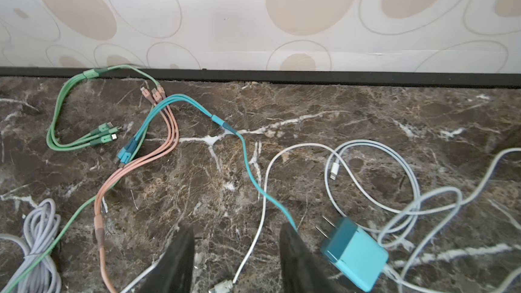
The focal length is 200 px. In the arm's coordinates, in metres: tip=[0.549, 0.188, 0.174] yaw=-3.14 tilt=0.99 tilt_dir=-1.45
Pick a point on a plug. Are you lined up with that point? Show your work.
Plug: pixel (349, 248)
Going straight down, the gripper lands at: (259, 238)
Error right in the picture ~ 0.086 m
Error up in the picture ~ -0.009 m
Picture right, in the arm's axes = (cos(yaw), sin(yaw)) = (cos(-3.14), sin(-3.14)) = (-1.000, -0.002)
Picture up, in the arm's axes = (-sin(yaw), cos(yaw)) = (0.002, -1.000)
Move = error right * picture right + error up * picture up = 0.086 * (-1.000, -0.002) + (-0.009) * (0.002, -1.000) = (-0.086, 0.009) m
Target = tip + move = (0.549, 0.188) + (-0.086, 0.009) = (0.463, 0.197) m
Length of the move = sqrt((-0.086)**2 + 0.009**2) = 0.086 m
Lined up (within 0.02 m)? 0.086 >= 0.02, so no
